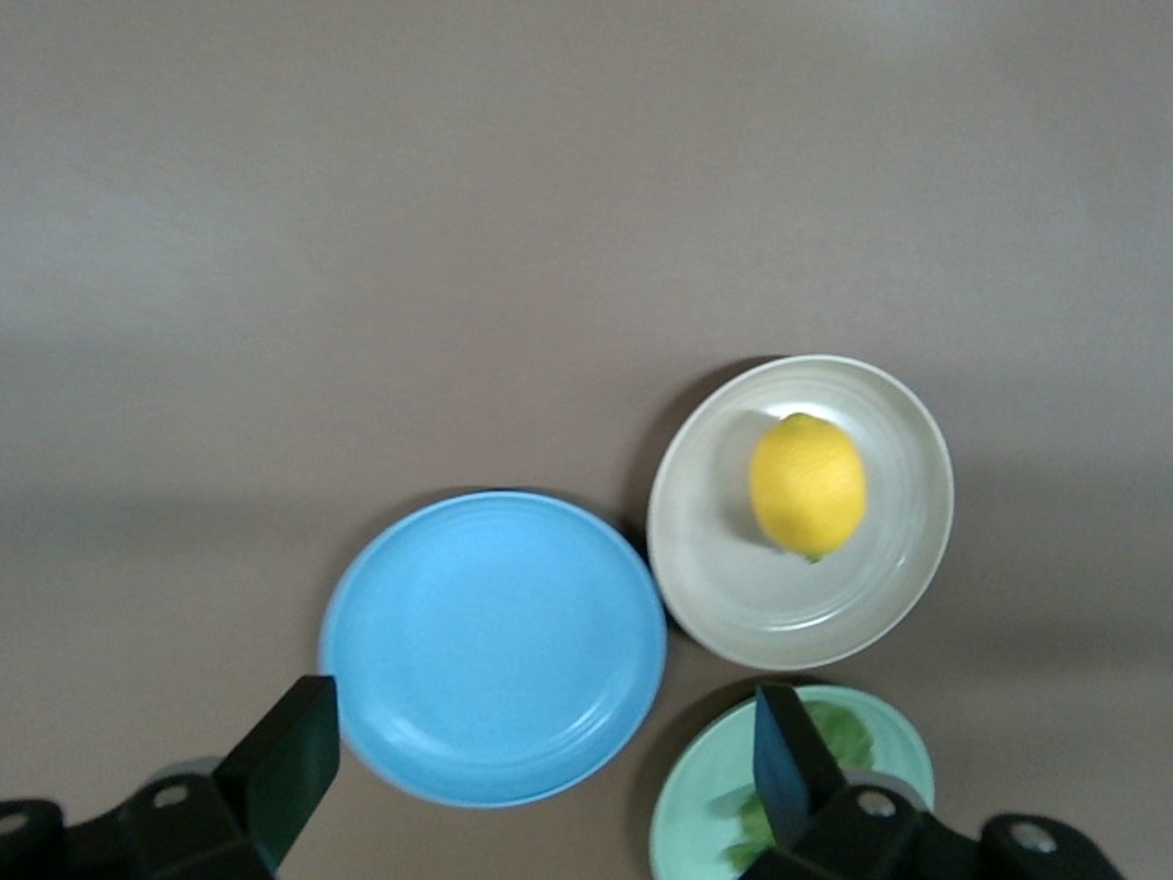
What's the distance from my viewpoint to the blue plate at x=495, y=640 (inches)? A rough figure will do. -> 17in
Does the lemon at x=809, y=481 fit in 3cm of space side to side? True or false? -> false
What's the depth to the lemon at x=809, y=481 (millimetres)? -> 392mm
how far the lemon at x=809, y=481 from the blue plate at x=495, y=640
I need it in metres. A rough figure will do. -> 0.20m
